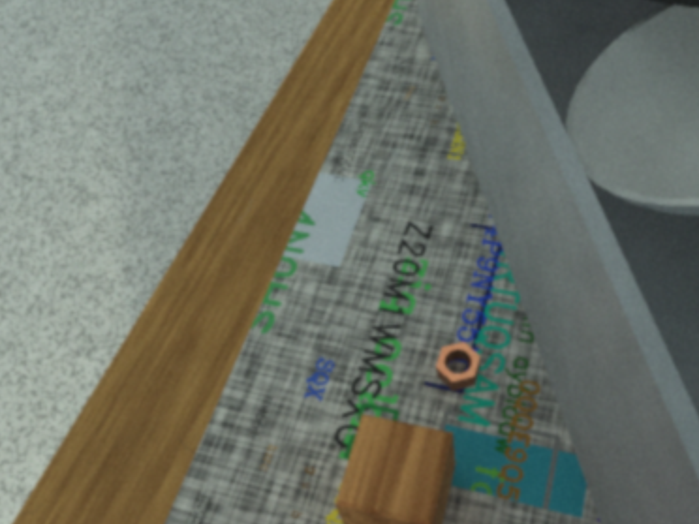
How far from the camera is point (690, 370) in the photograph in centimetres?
33.0

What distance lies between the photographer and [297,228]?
40.0 centimetres

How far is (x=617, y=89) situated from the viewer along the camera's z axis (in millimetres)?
338

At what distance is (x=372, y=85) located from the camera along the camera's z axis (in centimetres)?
44.8

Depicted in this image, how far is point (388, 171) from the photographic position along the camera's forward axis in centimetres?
41.2

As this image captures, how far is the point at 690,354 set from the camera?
334 mm

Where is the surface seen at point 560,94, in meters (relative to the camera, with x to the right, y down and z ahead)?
(0.110, -0.087, 0.422)

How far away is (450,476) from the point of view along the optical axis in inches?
12.27

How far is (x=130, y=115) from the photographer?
1830mm

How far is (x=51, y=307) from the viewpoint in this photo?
61.85 inches
